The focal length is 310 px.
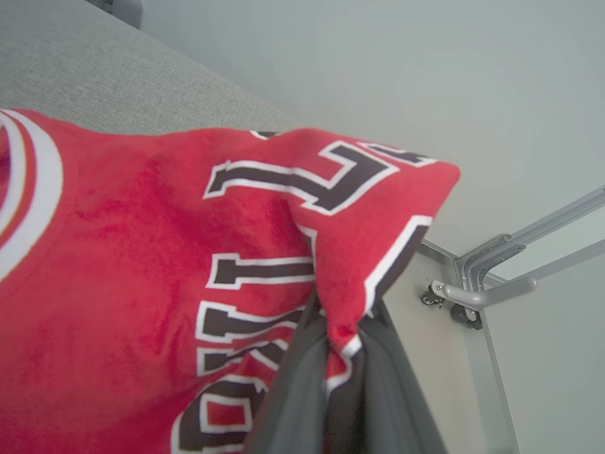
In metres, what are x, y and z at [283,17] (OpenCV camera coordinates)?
(-0.028, -0.317, 0.501)

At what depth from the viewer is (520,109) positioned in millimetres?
543

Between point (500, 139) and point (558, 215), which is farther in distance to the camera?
point (558, 215)

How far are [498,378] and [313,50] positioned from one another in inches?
30.94

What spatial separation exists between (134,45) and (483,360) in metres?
0.894

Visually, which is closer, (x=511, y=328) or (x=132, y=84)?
(x=132, y=84)

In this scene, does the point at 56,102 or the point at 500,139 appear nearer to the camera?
the point at 56,102

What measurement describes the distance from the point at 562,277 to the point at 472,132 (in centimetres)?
37.9

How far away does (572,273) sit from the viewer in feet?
1.946

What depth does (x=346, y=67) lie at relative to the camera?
542mm

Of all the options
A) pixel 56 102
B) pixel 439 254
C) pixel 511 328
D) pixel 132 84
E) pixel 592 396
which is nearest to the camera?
pixel 56 102

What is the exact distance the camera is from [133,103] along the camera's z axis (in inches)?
9.33

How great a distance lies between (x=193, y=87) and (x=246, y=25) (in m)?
0.305

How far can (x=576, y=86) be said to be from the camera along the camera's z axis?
0.496 meters

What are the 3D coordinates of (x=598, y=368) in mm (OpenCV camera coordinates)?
(532, 253, 472)

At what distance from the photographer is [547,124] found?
1.814 ft

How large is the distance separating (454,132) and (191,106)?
517mm

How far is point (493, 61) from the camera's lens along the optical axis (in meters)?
0.495

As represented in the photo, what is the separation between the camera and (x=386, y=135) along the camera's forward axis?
0.627 m

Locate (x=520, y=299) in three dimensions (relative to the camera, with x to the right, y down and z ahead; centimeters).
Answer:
(52.1, 17.3, 67.5)

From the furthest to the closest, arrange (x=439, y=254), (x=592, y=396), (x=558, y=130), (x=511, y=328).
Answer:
(x=439, y=254)
(x=511, y=328)
(x=558, y=130)
(x=592, y=396)

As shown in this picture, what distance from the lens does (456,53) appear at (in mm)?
496
